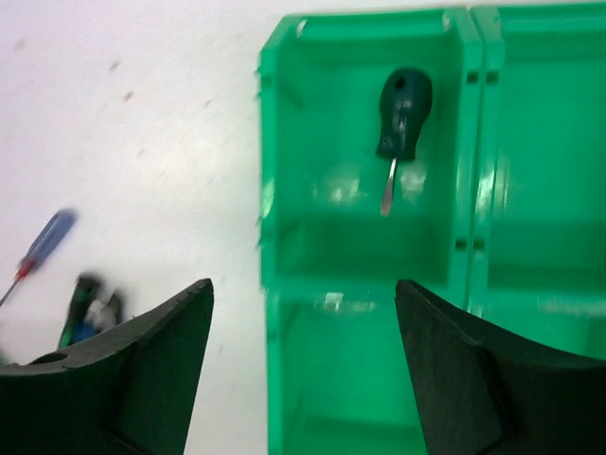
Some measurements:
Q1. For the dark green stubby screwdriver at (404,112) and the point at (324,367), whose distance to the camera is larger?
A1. The point at (324,367)

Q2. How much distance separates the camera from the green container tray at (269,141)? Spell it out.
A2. Twenty-two centimetres

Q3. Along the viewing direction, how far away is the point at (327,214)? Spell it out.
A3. Twenty-nine centimetres

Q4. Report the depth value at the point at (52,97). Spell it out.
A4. Thirty-two centimetres

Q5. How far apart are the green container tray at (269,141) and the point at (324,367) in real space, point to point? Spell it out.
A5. Twenty centimetres

